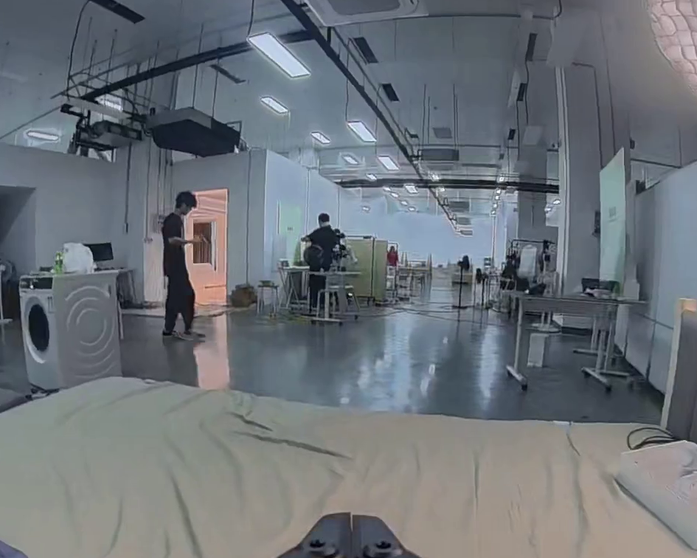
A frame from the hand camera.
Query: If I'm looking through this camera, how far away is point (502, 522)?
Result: The camera is 2.0 ft from point (502, 522).
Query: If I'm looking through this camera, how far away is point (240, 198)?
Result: The camera is 25.1 ft from point (240, 198).
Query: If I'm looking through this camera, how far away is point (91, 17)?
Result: The camera is 15.6 ft from point (91, 17).
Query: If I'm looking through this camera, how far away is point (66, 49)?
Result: The camera is 17.0 ft from point (66, 49).
